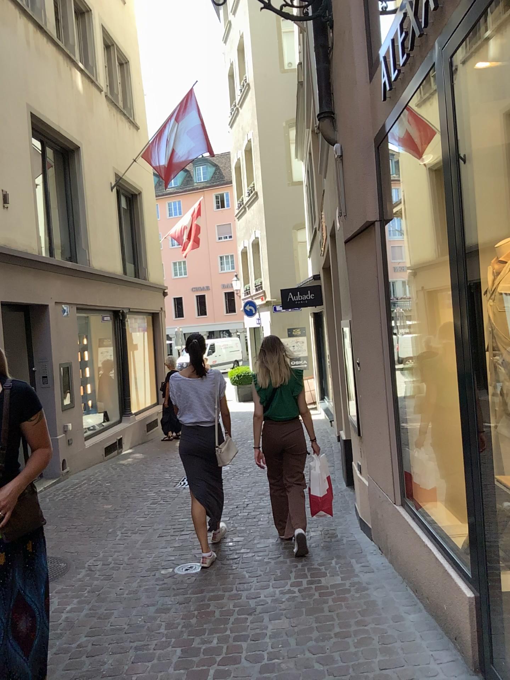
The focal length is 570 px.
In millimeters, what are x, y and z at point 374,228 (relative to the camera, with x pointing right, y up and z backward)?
(715, 661, -3430)

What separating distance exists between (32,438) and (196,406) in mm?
1886

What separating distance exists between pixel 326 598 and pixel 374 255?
200 centimetres

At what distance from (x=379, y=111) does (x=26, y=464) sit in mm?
2501

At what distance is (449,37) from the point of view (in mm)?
2111

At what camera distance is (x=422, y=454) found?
435cm

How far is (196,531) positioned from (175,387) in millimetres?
1067

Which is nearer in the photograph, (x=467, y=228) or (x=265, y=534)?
(x=467, y=228)

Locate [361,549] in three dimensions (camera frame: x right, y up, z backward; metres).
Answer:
(0.73, -1.47, -3.95)

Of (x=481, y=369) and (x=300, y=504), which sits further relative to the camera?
(x=300, y=504)

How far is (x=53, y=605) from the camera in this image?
357 centimetres

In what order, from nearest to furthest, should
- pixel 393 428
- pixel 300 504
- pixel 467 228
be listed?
1. pixel 467 228
2. pixel 393 428
3. pixel 300 504

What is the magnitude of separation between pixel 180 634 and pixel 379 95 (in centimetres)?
305

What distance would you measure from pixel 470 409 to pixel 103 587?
283cm

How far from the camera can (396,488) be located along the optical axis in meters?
3.60

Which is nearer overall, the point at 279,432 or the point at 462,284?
the point at 462,284

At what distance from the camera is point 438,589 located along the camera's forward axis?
2.65m

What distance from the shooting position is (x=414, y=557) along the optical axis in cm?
300

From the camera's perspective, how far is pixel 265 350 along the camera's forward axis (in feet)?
13.7

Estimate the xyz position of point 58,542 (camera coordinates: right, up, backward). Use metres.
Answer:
(-1.71, -1.76, -4.91)

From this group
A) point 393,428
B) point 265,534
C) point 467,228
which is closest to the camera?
point 467,228

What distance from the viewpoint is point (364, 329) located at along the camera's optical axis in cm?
366

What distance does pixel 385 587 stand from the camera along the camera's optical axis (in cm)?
323
